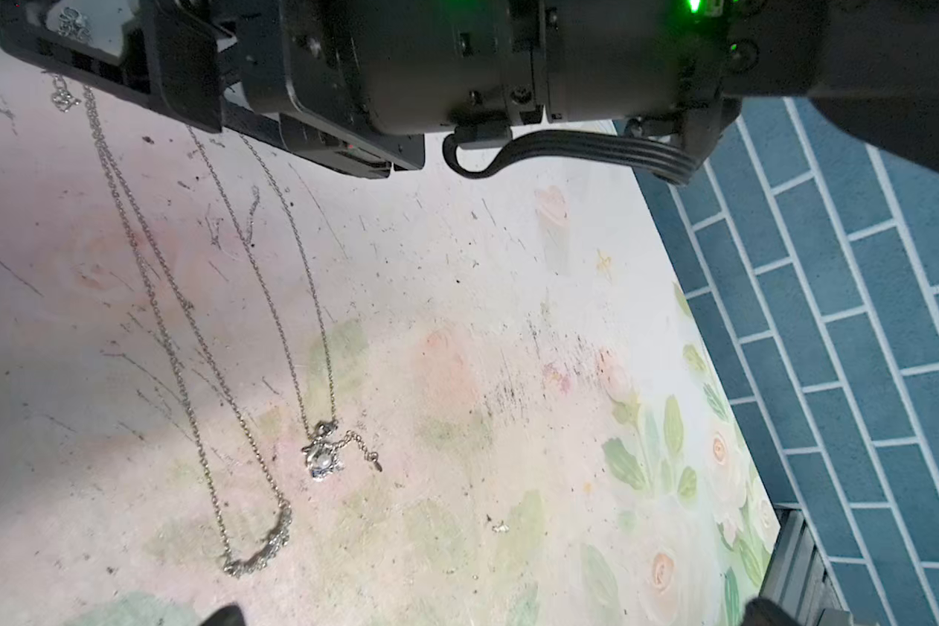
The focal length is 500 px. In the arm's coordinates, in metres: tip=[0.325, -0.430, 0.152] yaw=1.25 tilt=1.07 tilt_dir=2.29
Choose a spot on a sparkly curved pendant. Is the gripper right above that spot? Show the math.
Sparkly curved pendant: at (235, 566)
Where the gripper would land: (250, 580)
Gap right in the image ≈ -0.006 m
Gap up in the image ≈ 0.004 m
Image right, in the arm's axes = (cos(yaw), sin(yaw)) = (cos(1.25), sin(1.25)) = (0.315, 0.949)
Image up, in the arm's axes = (-sin(yaw), cos(yaw)) = (-0.949, 0.315)
Move = gap right * image right + gap up * image up = -0.006 * (0.315, 0.949) + 0.004 * (-0.949, 0.315) = (-0.006, -0.004) m
Goal = tip + move = (0.325, -0.430) + (-0.006, -0.004) = (0.319, -0.434) m
Length of the move = sqrt((-0.006)^2 + (-0.004)^2) = 0.007 m
Lined up (within 0.02 m)? 0.007 < 0.02, so yes
